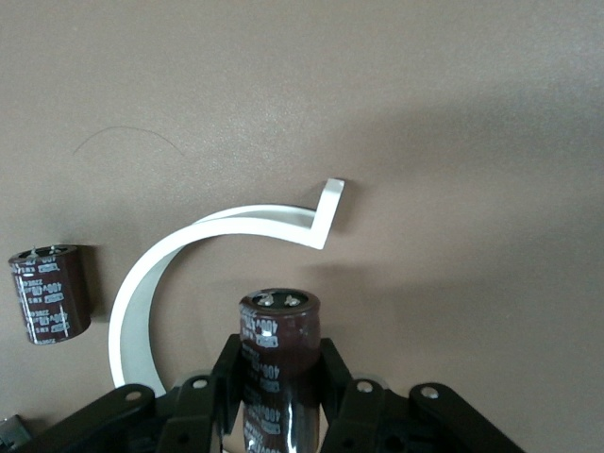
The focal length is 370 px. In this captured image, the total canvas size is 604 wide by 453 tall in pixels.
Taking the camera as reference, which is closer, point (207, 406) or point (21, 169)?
point (207, 406)

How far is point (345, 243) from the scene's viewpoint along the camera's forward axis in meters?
0.176

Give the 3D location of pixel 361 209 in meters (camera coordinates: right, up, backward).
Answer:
(0.026, 0.010, -0.171)

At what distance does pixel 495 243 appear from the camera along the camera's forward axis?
16.4 cm

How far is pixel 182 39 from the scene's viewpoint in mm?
168

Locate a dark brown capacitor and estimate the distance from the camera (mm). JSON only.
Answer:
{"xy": [278, 321], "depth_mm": 127}

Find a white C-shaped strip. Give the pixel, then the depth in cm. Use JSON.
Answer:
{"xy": [162, 255], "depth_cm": 16.6}

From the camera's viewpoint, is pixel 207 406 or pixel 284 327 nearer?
pixel 207 406

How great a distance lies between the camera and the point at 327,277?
0.182m

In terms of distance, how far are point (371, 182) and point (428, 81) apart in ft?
0.159

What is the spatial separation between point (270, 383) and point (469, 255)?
0.344 ft

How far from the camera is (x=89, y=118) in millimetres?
185

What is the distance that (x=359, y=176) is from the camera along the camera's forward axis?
168 millimetres

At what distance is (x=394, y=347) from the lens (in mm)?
184

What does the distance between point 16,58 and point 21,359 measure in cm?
17.8

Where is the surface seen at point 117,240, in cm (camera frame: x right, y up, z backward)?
(-10.2, -0.5, -19.8)

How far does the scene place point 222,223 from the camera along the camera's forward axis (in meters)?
0.157

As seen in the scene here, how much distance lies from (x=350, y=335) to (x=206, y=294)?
0.079 meters

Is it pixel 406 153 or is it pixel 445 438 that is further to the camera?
pixel 406 153
